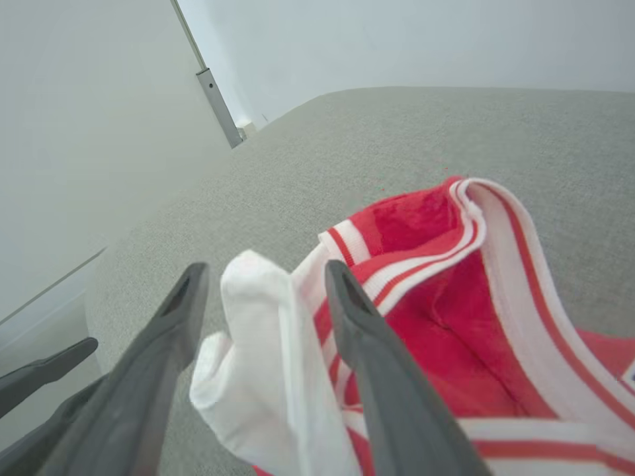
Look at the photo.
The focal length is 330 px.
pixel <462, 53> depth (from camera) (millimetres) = 548
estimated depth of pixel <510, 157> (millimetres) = 255
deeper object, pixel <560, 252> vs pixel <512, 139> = pixel <512, 139>
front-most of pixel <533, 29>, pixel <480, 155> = pixel <480, 155>
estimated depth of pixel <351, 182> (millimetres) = 309
